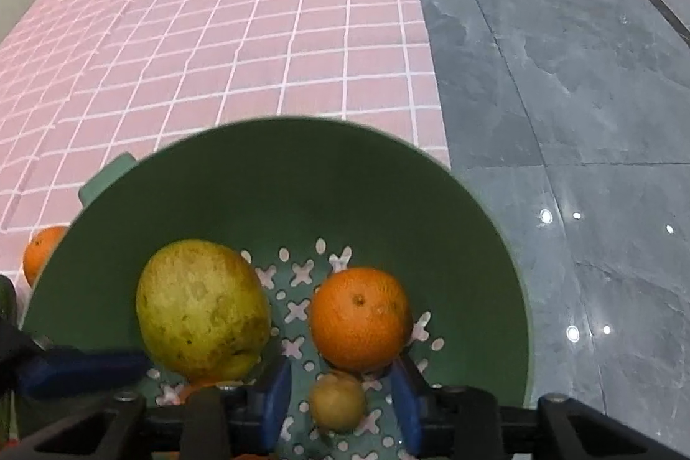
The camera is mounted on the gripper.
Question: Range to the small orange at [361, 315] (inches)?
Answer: 7.7

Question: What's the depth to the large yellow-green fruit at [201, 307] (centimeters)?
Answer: 18.3

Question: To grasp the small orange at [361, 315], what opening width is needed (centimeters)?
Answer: 4.4

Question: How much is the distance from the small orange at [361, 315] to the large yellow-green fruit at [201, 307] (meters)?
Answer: 0.066

